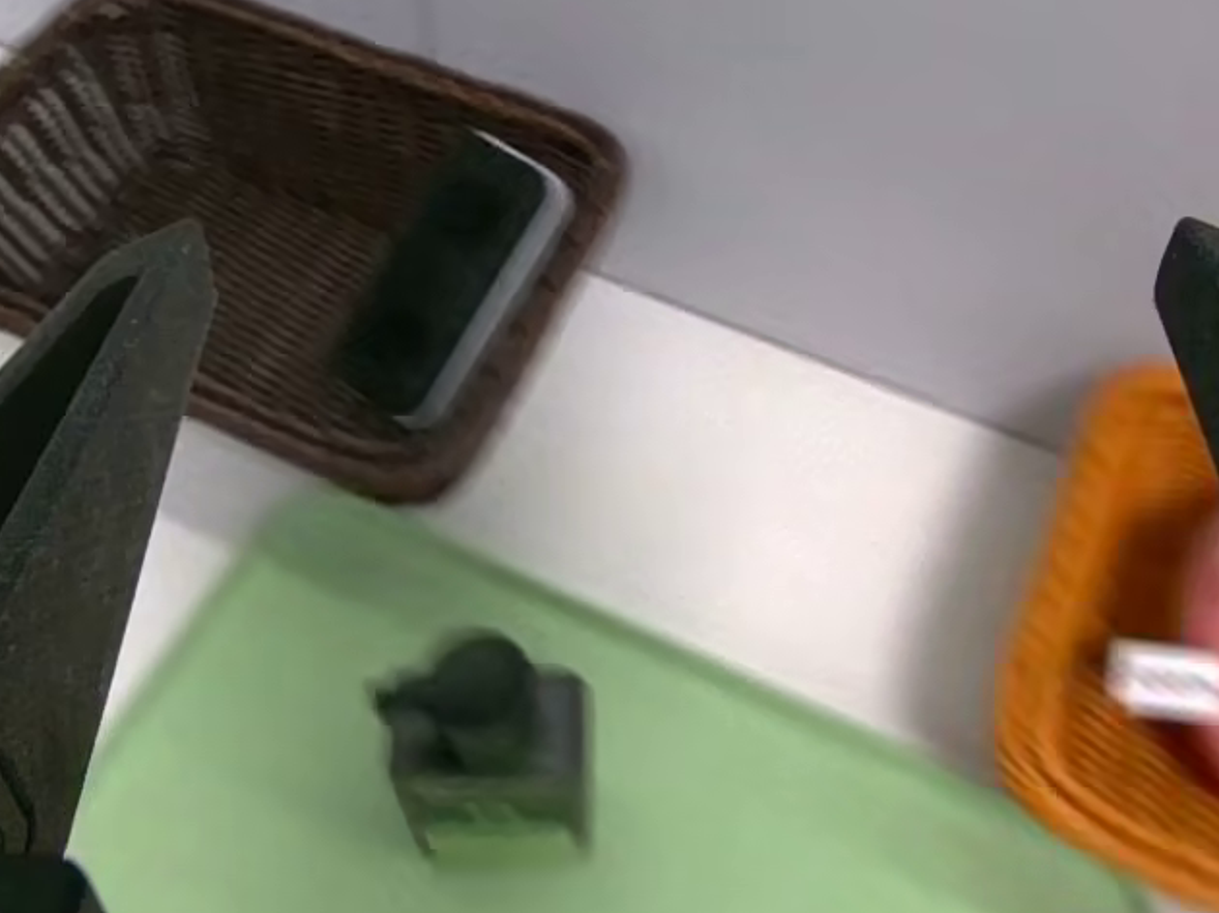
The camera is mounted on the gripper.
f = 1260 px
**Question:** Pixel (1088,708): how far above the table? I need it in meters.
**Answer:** About 0.054 meters.

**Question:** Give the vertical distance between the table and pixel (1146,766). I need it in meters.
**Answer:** About 0.046 meters.

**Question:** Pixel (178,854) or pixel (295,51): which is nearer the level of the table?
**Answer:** Pixel (178,854).

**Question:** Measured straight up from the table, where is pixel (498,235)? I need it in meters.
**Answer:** About 0.089 meters.

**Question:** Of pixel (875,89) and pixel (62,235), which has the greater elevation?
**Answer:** Pixel (875,89).

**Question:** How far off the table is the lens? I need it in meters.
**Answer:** About 0.492 meters.

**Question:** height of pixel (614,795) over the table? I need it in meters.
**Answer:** About 0.000 meters.

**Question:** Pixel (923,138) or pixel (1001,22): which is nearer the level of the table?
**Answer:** Pixel (923,138).

